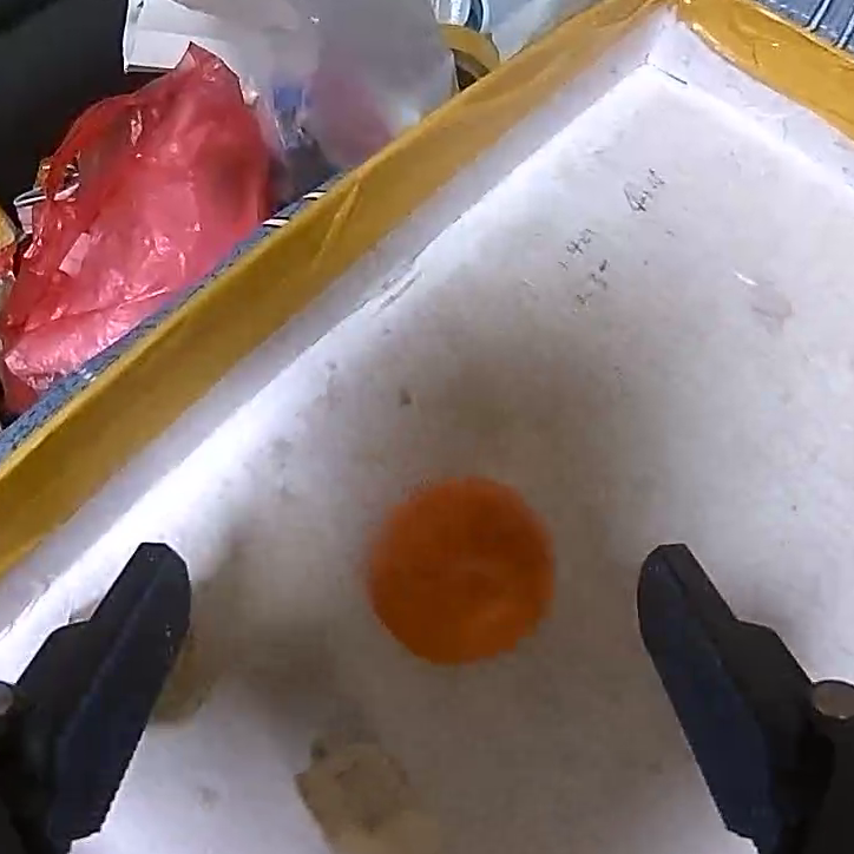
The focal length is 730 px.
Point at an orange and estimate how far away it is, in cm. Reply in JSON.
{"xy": [464, 553], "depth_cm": 14.9}
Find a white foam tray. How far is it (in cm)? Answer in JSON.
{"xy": [672, 314], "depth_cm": 18.5}
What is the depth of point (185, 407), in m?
0.143
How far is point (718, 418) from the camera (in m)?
0.170
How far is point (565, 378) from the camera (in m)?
0.173
